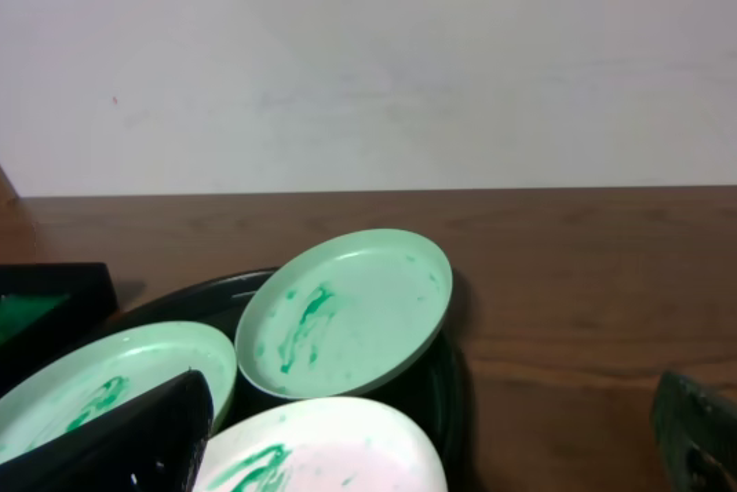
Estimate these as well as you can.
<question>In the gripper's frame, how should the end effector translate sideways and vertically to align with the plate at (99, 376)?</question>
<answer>26.9 centimeters left, 17.9 centimeters down</answer>
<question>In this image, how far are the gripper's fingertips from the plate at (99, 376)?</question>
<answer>approx 38.7 centimeters</answer>
